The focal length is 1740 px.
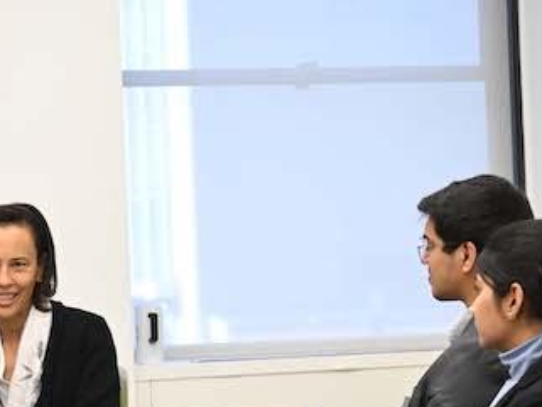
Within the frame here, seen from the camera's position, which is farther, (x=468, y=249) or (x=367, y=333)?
(x=367, y=333)

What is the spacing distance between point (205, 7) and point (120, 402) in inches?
82.2

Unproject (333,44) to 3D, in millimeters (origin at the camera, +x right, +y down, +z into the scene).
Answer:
(245, -623, 6828)

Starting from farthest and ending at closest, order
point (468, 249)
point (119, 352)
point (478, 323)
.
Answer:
1. point (119, 352)
2. point (468, 249)
3. point (478, 323)

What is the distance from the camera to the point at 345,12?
6.86 m

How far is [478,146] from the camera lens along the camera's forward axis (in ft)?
22.8

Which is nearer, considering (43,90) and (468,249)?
(468,249)

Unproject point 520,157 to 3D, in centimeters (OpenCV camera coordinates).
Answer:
(100, -18, 692)

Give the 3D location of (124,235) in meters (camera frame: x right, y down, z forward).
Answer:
(-0.53, 0.12, 6.35)

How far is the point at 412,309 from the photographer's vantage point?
6.88 metres

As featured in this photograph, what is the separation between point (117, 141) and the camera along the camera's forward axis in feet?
20.8

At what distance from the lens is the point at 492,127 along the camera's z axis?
698 centimetres

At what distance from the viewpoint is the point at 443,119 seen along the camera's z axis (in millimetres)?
6931

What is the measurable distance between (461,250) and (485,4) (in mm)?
2918

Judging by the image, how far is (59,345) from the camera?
4.91 meters

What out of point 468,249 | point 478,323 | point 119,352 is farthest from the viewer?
point 119,352

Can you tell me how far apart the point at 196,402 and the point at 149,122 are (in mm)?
1096

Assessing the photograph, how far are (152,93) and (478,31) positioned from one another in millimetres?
1349

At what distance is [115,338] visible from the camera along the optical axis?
20.8ft

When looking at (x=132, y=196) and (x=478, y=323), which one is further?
(x=132, y=196)

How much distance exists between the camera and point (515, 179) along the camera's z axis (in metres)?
6.95

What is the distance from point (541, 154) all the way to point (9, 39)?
2.10 metres

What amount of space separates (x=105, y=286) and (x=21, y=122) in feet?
2.16
